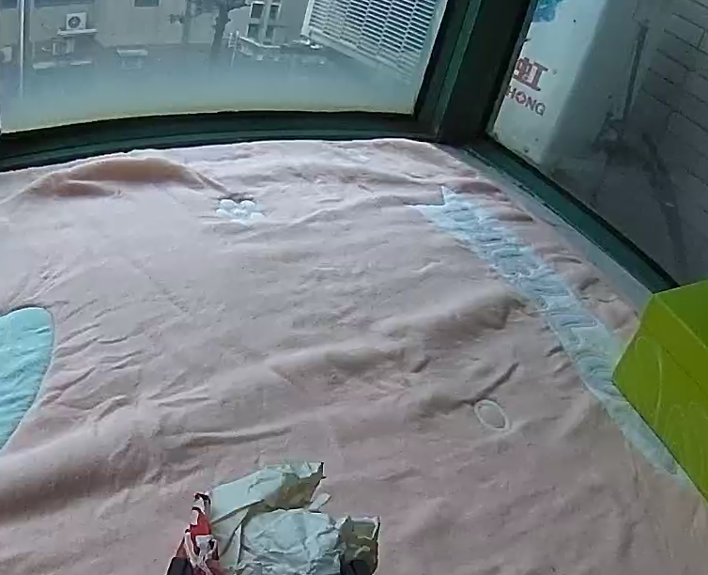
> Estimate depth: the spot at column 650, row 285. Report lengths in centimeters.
63.1 centimeters
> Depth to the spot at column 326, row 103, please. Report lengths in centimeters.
73.4 centimeters
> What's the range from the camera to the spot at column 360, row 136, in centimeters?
72.8 centimeters
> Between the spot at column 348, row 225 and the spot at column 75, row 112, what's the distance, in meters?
0.305 meters
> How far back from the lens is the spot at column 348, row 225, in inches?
20.3 inches
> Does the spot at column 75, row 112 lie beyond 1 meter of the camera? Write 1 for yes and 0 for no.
0
